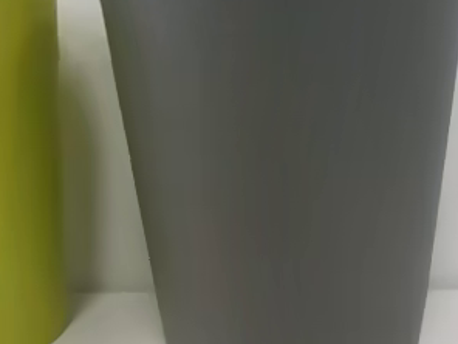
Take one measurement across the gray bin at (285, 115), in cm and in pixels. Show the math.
Actual span ~ 16.3 cm
Edge pixels: (129, 144), (444, 144)
Apparent span = 444 - 129 = 315 px
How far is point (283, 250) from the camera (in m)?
0.292
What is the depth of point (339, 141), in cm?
27.2
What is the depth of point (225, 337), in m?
0.320
